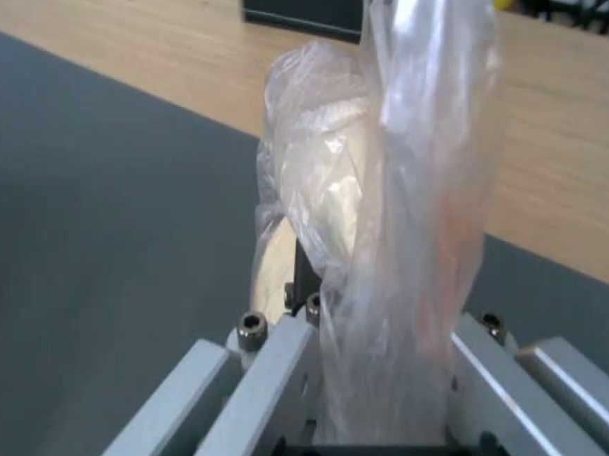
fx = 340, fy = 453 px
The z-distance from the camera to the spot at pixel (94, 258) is twenty-one centimetres.
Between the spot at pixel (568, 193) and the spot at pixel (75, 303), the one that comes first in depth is the spot at pixel (75, 303).
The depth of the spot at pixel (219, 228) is twenty-two centimetres.
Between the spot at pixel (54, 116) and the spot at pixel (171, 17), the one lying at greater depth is the spot at pixel (171, 17).
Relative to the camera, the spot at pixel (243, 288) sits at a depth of twenty centimetres.
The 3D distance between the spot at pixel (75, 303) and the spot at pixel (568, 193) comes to thirty-three centimetres.
